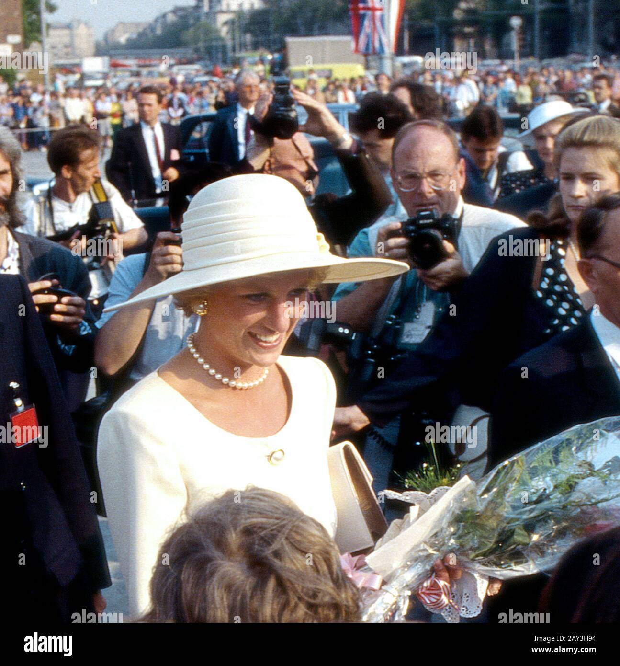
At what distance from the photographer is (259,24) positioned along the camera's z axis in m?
70.3

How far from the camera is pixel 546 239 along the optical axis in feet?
9.29

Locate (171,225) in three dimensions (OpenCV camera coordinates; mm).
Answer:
(-483, -375, 3305)

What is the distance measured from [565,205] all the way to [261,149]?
1.50 metres

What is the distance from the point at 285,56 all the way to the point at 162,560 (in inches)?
184

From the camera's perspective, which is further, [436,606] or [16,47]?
[16,47]

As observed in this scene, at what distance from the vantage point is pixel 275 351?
2.12 m

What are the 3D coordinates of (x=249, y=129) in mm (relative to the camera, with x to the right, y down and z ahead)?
(-400, -1337, 6234)

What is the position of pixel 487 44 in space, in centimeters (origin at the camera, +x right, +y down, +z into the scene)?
(1365, -2223, 7300)

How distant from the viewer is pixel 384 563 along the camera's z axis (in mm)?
1759

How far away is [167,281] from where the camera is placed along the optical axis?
85.3 inches

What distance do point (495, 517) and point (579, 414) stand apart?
0.52 metres

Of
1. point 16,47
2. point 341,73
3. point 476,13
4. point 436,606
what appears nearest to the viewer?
point 436,606

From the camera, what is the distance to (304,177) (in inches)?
167

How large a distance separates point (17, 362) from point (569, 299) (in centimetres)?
157

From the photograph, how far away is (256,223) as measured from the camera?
6.73 ft

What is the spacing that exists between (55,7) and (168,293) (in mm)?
63086

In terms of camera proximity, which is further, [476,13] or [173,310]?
[476,13]

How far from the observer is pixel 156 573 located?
144 centimetres

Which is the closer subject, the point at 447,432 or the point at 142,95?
the point at 447,432

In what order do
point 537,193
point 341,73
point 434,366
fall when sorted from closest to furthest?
point 434,366 → point 537,193 → point 341,73

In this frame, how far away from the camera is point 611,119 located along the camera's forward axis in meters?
3.23

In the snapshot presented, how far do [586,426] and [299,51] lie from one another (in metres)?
42.9
